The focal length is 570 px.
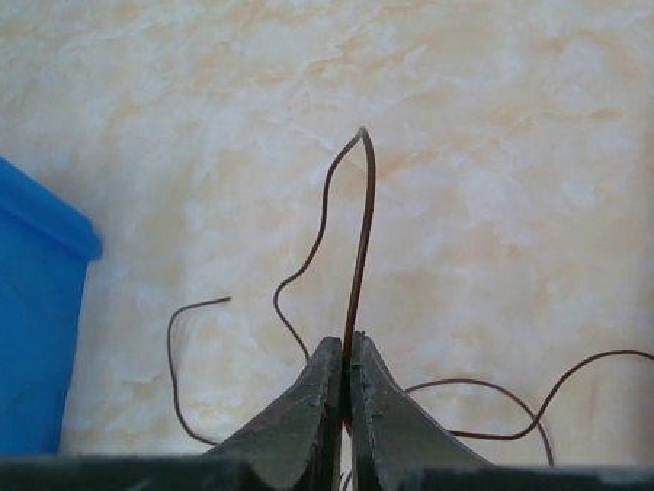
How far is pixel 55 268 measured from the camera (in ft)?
1.127

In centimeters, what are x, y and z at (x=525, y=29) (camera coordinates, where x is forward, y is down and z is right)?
(34.5, -13.2, 12.1)

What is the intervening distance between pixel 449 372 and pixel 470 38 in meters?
0.210

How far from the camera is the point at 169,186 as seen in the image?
38.0 centimetres

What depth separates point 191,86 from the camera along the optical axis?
413 mm

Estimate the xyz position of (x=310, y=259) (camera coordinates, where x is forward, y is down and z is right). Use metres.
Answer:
(0.325, 0.008, -0.009)

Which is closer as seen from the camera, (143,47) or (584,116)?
(584,116)

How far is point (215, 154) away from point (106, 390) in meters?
0.159

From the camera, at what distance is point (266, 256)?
0.335 meters

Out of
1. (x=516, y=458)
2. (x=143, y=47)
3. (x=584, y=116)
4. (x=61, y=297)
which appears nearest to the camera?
(x=516, y=458)

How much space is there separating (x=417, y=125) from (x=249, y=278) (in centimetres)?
13.4

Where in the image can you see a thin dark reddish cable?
(366, 224)

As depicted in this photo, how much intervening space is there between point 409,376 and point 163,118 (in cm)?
25.2

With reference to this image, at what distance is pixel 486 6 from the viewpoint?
362 mm

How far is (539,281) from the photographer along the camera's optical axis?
0.279m

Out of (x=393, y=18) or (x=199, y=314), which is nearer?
(x=199, y=314)

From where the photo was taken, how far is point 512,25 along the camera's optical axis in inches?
13.76

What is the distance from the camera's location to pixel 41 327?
0.325 metres
